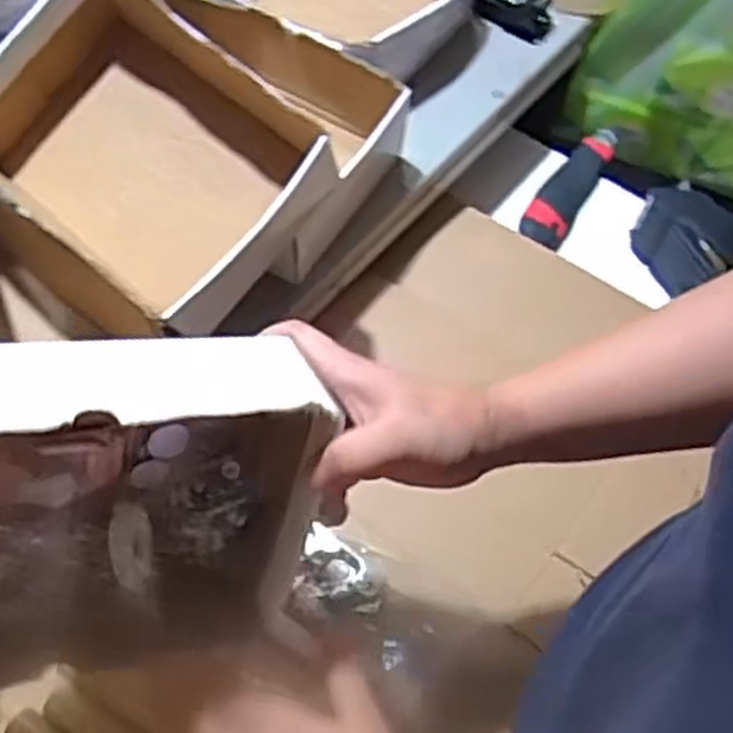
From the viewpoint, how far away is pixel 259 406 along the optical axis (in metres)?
0.397

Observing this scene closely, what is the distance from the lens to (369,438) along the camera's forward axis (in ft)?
1.396

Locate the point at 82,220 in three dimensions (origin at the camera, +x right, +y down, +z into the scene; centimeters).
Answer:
(-20.5, -10.5, 63.6)

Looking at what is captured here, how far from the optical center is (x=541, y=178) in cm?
89.3

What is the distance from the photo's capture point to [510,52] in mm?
821

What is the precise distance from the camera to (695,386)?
0.450 m

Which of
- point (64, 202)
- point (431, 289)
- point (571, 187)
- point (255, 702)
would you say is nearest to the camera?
point (255, 702)

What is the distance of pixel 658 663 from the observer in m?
0.303

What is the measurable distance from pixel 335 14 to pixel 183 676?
0.635 m

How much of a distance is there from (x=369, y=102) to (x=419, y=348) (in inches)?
7.69

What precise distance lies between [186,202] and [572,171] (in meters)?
0.391

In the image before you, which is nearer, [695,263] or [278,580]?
[278,580]

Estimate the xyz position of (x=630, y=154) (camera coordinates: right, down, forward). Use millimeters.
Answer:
(254, -205, 925)

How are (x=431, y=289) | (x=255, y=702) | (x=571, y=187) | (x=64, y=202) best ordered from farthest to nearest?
(x=571, y=187)
(x=431, y=289)
(x=64, y=202)
(x=255, y=702)

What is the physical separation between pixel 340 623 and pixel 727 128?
0.593m

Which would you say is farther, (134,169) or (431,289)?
(431,289)

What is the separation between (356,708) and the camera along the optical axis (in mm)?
483

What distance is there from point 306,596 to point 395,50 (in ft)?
1.431

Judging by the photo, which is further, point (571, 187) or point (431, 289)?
point (571, 187)

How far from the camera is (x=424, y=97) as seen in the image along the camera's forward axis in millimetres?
791

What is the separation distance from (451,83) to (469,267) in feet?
0.568

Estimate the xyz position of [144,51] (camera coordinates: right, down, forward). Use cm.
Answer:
(-16.7, -23.3, 66.7)

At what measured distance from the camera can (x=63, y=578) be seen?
46.3cm
